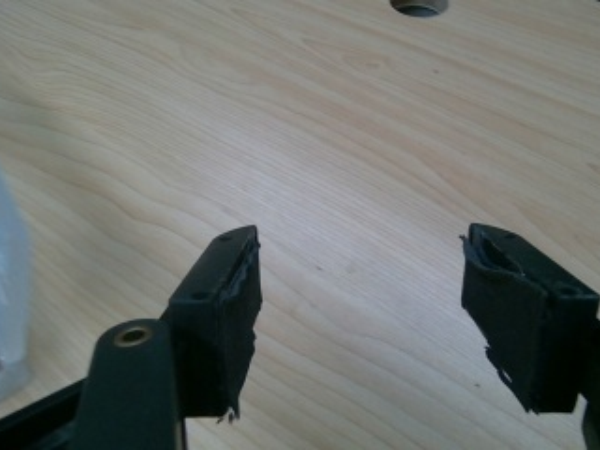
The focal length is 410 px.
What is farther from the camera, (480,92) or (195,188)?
(480,92)

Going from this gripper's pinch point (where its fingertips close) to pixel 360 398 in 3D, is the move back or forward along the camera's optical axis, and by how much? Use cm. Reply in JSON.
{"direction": "forward", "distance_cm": 6.3}

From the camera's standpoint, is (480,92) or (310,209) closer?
(310,209)

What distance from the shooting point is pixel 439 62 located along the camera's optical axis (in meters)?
0.295

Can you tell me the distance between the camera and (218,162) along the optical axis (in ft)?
0.825

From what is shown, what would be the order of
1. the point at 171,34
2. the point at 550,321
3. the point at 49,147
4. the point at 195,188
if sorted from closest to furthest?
the point at 550,321
the point at 195,188
the point at 49,147
the point at 171,34

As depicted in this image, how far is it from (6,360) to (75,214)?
8.0 cm

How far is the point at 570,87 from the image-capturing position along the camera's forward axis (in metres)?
0.274

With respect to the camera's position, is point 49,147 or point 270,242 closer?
point 270,242

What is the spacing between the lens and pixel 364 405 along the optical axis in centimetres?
17.2

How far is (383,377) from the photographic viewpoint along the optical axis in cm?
17.8

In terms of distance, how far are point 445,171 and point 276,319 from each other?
5.20 inches

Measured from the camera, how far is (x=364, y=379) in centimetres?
17.8

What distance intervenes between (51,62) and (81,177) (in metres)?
0.125

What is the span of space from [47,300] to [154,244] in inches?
2.20

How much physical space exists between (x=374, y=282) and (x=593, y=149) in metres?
0.170

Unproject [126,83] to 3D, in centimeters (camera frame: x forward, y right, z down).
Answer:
(29.7, -12.3, -10.1)

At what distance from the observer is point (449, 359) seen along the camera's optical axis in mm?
180

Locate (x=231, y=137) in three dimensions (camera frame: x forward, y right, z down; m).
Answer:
(0.262, -0.043, -0.055)

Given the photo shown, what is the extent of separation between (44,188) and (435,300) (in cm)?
23.0

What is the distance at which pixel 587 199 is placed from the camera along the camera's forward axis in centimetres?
22.2

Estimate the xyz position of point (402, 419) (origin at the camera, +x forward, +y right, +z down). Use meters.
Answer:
(0.169, 0.043, 0.082)

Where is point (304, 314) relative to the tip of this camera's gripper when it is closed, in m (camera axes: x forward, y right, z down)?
(0.085, -0.014, 0.036)

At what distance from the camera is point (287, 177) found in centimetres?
24.3

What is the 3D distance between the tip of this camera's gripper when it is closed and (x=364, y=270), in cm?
9.8

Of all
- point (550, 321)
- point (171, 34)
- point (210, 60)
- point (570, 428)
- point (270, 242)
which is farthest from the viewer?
point (171, 34)

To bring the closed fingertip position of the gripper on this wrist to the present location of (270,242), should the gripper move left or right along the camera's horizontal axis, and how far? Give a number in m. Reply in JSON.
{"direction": "left", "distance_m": 0.032}
